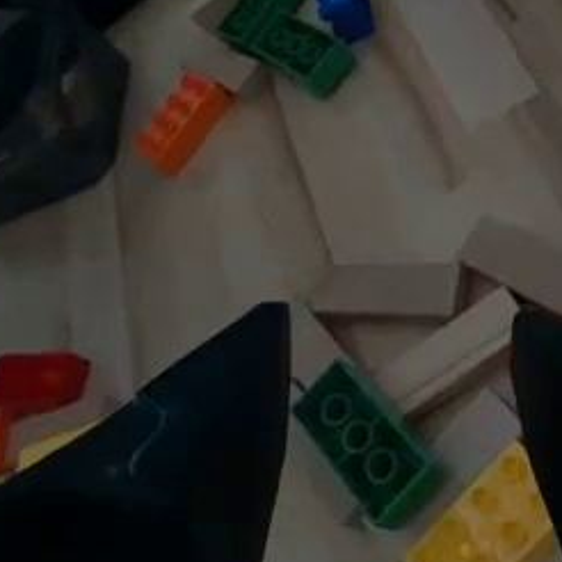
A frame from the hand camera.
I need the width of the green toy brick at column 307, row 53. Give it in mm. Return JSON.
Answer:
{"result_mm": 33}
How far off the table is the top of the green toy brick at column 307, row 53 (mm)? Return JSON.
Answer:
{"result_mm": 22}
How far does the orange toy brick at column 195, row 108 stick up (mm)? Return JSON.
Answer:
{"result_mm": 22}
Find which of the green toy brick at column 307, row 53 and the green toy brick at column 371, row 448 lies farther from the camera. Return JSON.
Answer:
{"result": "green toy brick at column 307, row 53"}
